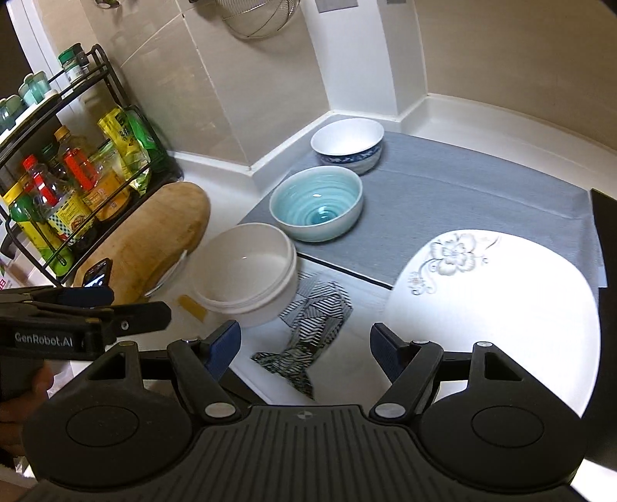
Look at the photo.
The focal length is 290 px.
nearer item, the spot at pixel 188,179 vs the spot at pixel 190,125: The spot at pixel 190,125
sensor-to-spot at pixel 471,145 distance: 16.9in
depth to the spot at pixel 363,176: 17.2in
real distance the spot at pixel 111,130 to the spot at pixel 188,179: 8.9in
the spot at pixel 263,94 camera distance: 15.9in
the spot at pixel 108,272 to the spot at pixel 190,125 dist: 12.2in
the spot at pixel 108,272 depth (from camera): 17.2in
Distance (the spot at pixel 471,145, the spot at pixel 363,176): 8.8in
